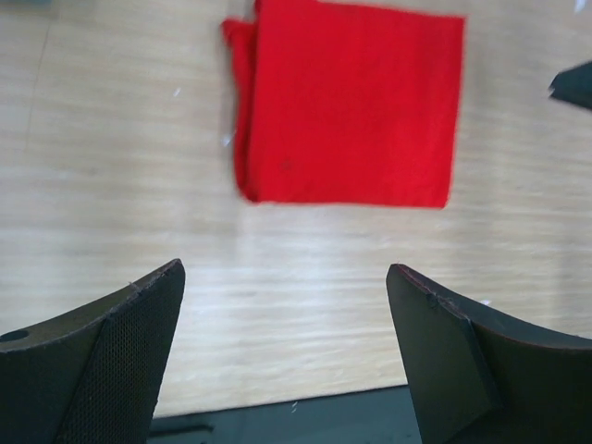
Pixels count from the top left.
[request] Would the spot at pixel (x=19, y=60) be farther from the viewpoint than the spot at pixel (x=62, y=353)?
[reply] yes
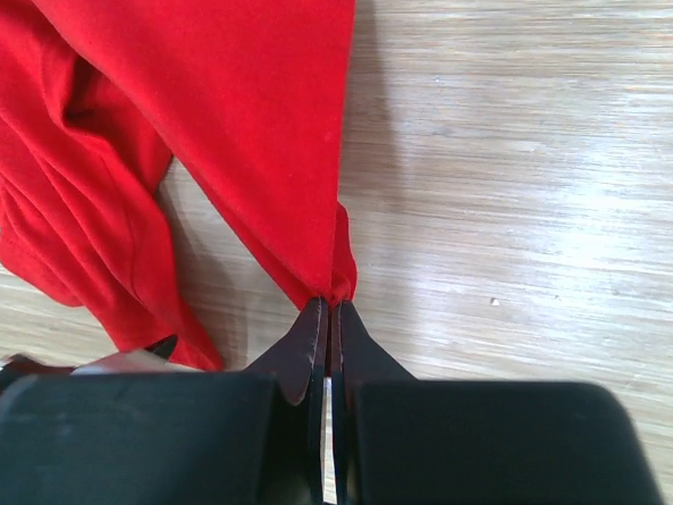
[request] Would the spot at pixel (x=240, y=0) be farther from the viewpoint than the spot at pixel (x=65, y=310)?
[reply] no
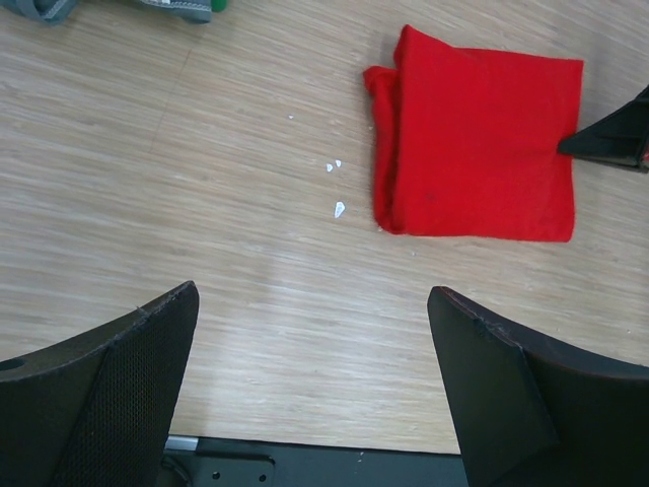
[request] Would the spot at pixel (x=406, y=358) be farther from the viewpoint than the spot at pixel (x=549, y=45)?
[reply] no
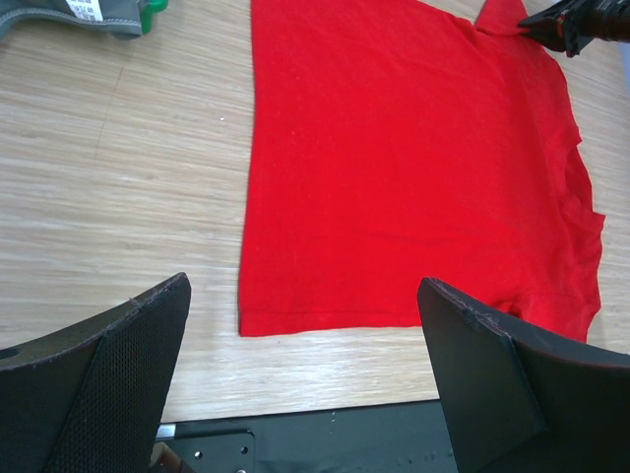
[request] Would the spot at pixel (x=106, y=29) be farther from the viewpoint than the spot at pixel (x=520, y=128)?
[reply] no
